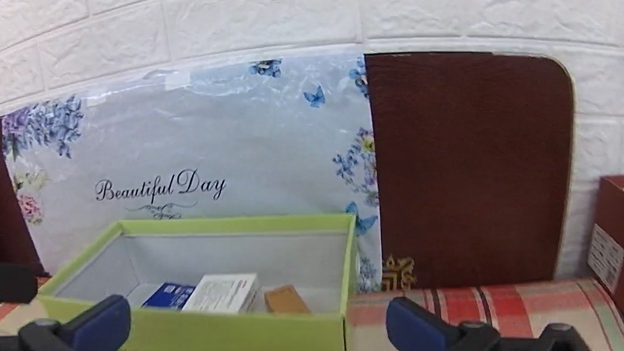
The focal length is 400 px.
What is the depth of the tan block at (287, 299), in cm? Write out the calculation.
True size ≈ 3.8 cm
Endpoints: (264, 299), (302, 299)
Size in the image = 302 - 264 = 38 px
Distance from the camera = focal length × true size / size in the image = 400 × 3.8 / 38 = 40.0 cm
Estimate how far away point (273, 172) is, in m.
0.406
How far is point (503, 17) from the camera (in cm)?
30.9
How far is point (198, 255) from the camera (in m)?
0.456
